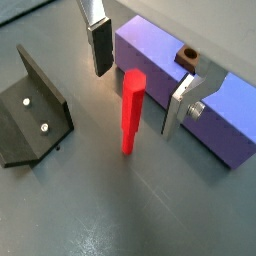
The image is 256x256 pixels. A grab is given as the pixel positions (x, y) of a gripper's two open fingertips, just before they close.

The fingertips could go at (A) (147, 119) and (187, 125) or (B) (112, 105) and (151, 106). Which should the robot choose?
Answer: B

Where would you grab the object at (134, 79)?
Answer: [[112, 104], [151, 110]]

